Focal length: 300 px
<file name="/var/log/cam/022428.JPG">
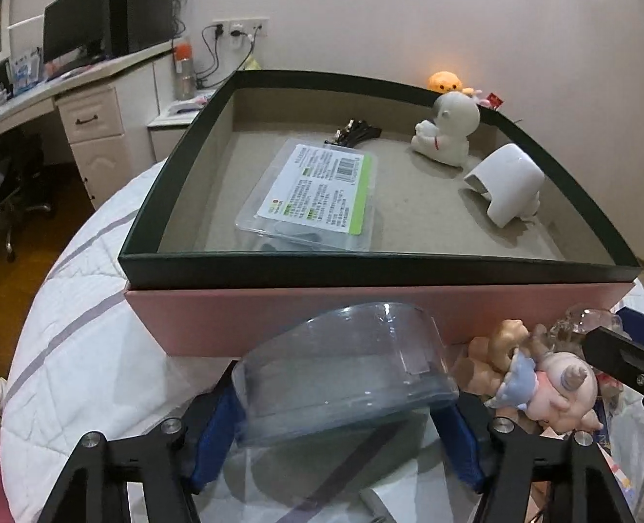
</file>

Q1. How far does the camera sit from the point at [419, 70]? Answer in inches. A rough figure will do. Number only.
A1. 41

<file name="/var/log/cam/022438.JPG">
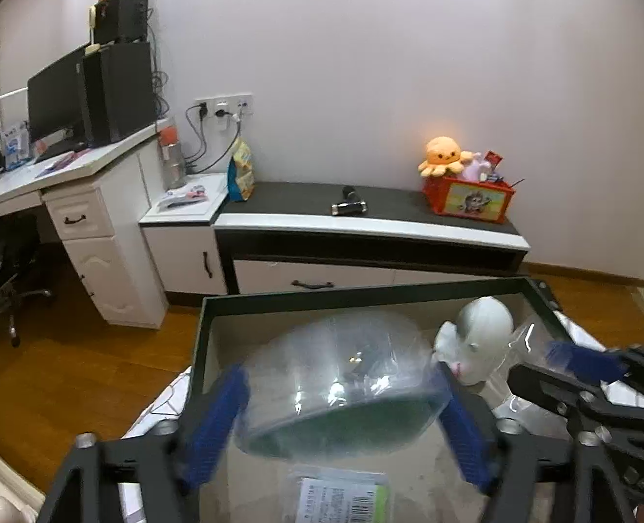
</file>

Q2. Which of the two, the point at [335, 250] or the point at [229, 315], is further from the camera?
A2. point at [335, 250]

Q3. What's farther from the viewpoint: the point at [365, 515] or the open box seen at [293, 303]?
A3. open box seen at [293, 303]

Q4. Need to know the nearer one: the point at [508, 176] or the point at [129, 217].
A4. point at [129, 217]

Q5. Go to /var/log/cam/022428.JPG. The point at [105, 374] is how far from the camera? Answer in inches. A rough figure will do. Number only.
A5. 4

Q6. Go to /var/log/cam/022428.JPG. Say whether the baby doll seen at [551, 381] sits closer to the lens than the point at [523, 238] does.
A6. Yep.

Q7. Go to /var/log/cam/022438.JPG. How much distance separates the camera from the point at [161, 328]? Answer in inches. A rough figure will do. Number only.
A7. 43

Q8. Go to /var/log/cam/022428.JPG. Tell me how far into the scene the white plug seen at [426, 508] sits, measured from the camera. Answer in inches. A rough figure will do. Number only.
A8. 3

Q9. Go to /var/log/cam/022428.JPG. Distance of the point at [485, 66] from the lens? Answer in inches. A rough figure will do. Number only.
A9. 38

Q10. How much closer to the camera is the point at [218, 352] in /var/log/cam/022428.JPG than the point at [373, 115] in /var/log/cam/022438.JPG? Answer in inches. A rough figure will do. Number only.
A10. 38

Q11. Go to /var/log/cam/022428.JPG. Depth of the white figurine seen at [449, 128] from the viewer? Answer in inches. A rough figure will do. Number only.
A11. 9

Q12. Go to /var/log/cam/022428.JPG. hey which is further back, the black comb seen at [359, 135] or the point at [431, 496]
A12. black comb seen at [359, 135]

